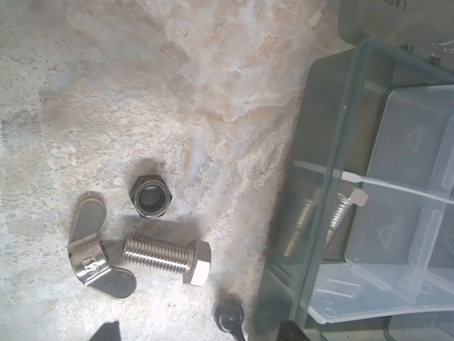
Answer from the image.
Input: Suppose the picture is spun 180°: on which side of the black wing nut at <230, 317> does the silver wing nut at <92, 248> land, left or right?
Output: right
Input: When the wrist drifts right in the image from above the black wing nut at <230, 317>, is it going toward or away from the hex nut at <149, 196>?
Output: away from
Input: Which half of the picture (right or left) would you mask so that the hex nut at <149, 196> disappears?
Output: left
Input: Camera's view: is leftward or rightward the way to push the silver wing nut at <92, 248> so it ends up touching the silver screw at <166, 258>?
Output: rightward
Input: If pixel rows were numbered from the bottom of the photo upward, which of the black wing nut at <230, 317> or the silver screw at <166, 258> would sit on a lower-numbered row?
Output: the black wing nut
